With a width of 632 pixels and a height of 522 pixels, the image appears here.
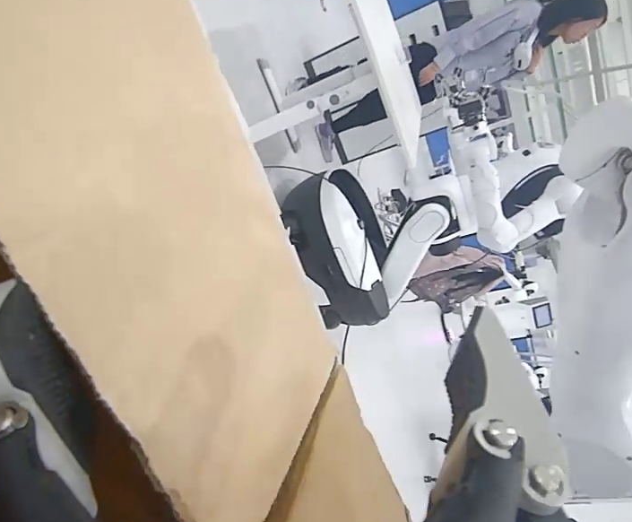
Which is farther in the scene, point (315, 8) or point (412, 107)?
point (315, 8)

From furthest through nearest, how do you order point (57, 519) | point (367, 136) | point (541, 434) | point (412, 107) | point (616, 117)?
point (367, 136)
point (412, 107)
point (616, 117)
point (541, 434)
point (57, 519)

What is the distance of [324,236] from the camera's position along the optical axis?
174.3cm

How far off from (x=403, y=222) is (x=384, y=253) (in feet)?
0.561

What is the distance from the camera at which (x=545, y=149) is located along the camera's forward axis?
169.6cm

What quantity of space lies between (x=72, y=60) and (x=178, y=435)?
0.363 ft

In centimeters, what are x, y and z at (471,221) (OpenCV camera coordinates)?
(62.4, -15.4, 183.1)

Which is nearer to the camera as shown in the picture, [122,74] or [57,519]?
[57,519]

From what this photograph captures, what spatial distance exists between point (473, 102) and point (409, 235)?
24.83 inches

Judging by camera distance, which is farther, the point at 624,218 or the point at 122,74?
the point at 624,218

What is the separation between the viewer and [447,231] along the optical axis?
1.903 metres

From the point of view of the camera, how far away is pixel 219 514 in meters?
0.126

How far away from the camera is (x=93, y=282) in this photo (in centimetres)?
10.5

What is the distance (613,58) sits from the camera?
7017 mm

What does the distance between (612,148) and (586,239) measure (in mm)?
89

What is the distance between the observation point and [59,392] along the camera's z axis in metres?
0.085

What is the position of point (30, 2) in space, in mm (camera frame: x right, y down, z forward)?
(-73, -67, 102)

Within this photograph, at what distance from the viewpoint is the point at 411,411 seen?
10.864ft

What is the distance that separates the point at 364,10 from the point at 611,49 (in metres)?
7.547

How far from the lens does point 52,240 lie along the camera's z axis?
0.317 feet

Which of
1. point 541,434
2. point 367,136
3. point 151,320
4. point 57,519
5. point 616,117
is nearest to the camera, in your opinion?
point 57,519

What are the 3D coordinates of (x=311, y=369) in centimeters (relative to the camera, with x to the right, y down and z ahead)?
(-0.2, 4.9, 19.5)

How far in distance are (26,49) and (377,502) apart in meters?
0.235
